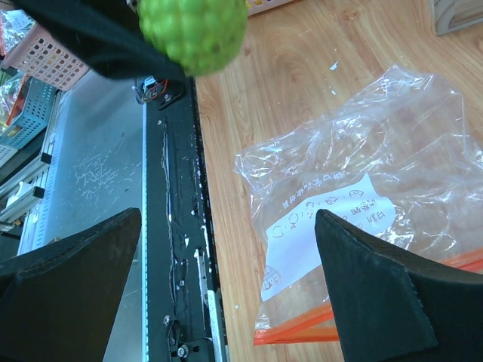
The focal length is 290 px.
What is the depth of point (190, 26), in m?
0.18
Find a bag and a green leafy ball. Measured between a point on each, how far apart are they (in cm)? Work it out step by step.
Bag: pixel (391, 161), depth: about 30.1 cm
Green leafy ball: pixel (200, 33), depth: about 18.4 cm
Gap in the image plane: about 19.6 cm
Depth gap = 30.1 - 18.4 = 11.7 cm
Straight-line distance = sqrt(gap in the image plane^2 + depth gap^2) = sqrt(19.6^2 + 11.7^2) = 22.8 cm
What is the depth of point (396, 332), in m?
0.07
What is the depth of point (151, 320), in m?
0.40
